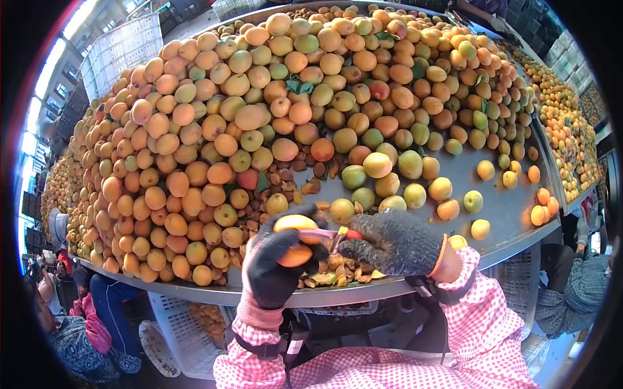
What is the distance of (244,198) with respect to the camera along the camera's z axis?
36.2 cm

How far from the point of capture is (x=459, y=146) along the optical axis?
356 millimetres

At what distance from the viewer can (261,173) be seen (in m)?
0.374

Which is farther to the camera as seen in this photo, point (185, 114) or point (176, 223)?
point (176, 223)

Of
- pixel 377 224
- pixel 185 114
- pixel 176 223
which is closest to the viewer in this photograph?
pixel 377 224

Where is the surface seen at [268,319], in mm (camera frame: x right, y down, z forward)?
(-61, 150, 213)

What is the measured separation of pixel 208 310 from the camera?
62.9 centimetres

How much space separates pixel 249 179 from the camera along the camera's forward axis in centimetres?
37.1

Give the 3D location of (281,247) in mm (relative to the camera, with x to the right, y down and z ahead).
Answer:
(-36, 48, 198)

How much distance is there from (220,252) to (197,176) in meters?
0.152

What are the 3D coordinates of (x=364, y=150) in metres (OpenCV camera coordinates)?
(0.089, -0.093, 0.358)

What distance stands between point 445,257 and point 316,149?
283 mm

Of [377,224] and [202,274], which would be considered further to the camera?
[202,274]

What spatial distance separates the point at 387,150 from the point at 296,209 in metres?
0.209

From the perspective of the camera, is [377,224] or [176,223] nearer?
[377,224]

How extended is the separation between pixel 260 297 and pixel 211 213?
22.7cm

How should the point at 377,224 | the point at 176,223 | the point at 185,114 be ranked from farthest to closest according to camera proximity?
the point at 176,223 > the point at 185,114 > the point at 377,224

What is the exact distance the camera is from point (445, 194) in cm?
31.2

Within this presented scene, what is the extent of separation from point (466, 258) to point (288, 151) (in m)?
0.344

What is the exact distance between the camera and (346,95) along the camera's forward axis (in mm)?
348

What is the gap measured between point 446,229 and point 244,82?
498 mm

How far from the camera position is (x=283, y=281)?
217mm

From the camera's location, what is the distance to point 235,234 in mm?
335
